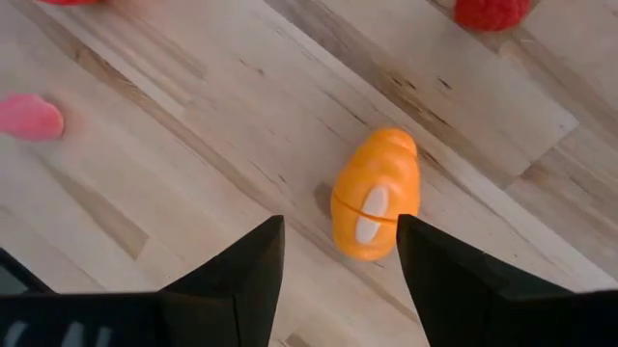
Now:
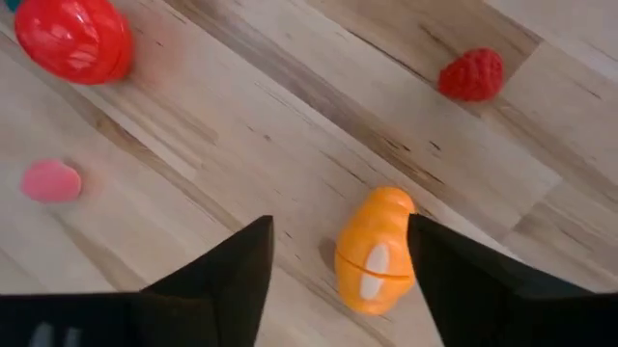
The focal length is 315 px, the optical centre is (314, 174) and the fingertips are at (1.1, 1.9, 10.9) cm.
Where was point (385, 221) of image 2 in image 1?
[386, 163]
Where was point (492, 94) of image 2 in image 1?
[514, 23]
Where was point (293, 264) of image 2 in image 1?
[287, 210]
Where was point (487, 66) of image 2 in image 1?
out of view
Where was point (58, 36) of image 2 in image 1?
out of view
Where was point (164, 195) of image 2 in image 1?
[152, 135]
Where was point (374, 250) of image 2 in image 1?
[373, 193]
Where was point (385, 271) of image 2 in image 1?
[383, 215]
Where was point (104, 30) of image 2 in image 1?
out of view
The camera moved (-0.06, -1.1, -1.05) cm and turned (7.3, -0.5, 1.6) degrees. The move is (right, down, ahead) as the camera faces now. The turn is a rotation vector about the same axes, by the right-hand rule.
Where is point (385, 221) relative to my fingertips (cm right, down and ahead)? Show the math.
Same point in image 1: (386, 163)
Lens distortion: small
With the camera's turn undone = (386, 163) rotated by (-7.3, 0.5, -1.6) degrees = (389, 201)
Parallax in y = 201 - 221 = -20 px
Pixels from centre = 201 - 174 = 27 px
Depth = (focal length × move down - pixels from centre × move ahead) / parallax = (315 × (-1.1) - 27 × (-1.05)) / (-20) = (-346.5 - (-28.35)) / (-20) = -318.15 / (-20) = 15.9 cm
Right of the camera = (x - centre x) × depth / focal length = (385 - 314) × 15.9 / 315 = 3.6 cm
Down from the camera = (y - centre y) × depth / focal length = (221 - 174) × 15.9 / 315 = 2.4 cm
From the fingertips = (right, down, depth) - fingertips = (3.6, 2.4, 15.9) - (1.1, 1.9, 10.9) = (2.5, 0.5, 5.0) cm
Is that point where the fingertips would close? no
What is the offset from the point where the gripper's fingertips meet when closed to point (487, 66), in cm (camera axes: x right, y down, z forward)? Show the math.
Same point in image 1: out of view, so can't triangulate
Depth by eye ≈ 13.5 cm
Right of the camera = (x - centre x) × depth / focal length = (487 - 314) × 13.5 / 315 = 7.4 cm
Down from the camera = (y - centre y) × depth / focal length = (66 - 174) × 13.5 / 315 = -4.6 cm
From the fingertips = (right, down, depth) - fingertips = (7.4, -4.6, 13.5) - (1.1, 1.9, 10.9) = (6.3, -6.5, 2.6) cm
Is that point where the fingertips would close? no
